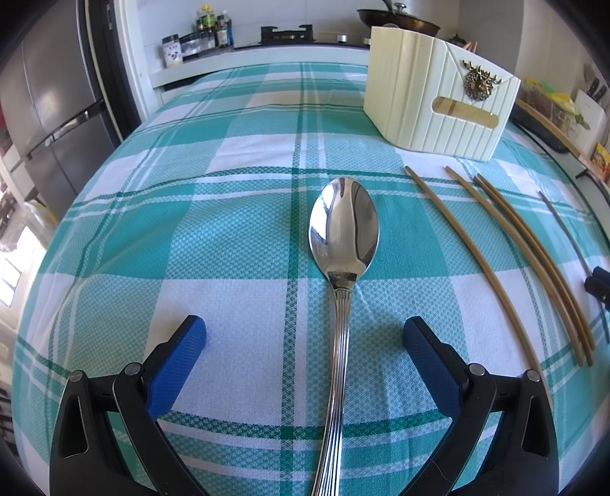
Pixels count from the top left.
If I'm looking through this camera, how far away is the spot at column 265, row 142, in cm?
Estimated at 21 cm.

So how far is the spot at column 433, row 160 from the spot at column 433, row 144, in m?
It's about 0.02 m.

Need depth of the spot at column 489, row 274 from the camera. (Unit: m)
Roughly 0.12 m from the viewpoint.

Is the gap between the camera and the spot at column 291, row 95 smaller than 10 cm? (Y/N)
N

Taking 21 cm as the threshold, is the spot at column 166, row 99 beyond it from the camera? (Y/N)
Y

